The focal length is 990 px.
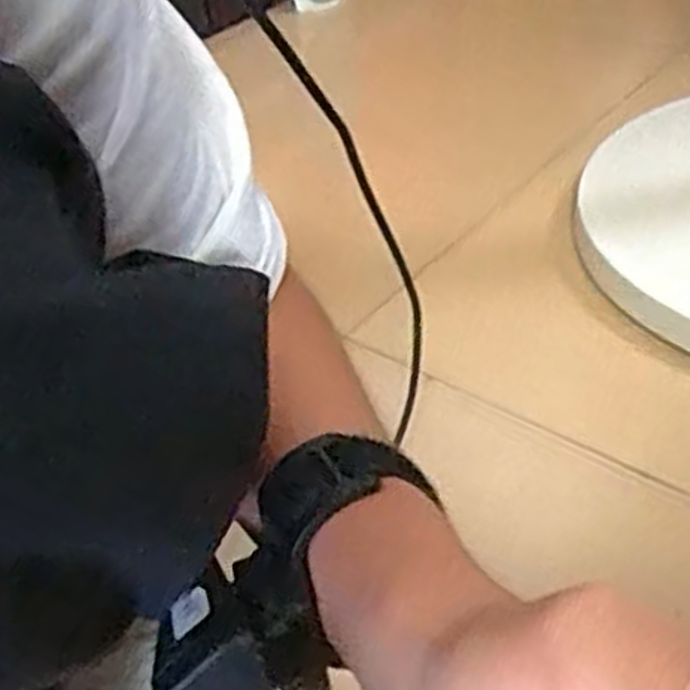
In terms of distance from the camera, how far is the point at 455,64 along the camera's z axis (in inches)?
52.74

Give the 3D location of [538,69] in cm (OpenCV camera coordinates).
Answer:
(26.8, -38.2, 134.8)

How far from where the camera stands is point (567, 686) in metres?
0.163

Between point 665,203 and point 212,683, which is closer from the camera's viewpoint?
point 212,683

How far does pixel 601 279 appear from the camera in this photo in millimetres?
799

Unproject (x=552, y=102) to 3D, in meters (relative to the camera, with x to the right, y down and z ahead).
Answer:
(0.274, -0.322, 1.288)

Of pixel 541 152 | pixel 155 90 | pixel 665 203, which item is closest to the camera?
pixel 155 90

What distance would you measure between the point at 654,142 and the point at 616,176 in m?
0.058

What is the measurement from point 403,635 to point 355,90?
3.724ft

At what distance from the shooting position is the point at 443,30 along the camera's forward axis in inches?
54.22

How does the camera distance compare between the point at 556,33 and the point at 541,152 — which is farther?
the point at 556,33

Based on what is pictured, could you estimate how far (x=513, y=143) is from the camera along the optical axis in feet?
3.868

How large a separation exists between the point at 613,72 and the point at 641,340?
711 millimetres

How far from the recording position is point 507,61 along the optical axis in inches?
53.05

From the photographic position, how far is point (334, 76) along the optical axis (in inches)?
51.42

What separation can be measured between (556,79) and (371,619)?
3.950 ft

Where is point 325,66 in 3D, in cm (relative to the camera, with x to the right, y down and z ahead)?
(-2.6, -37.9, 134.0)

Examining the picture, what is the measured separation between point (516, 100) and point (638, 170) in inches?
17.70

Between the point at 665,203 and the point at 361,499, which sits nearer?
the point at 361,499

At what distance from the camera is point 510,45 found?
1368 mm

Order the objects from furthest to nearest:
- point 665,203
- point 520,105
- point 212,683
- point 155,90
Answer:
1. point 520,105
2. point 665,203
3. point 155,90
4. point 212,683

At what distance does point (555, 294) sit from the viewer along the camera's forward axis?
32.83 inches

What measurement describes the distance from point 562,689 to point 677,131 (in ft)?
2.731
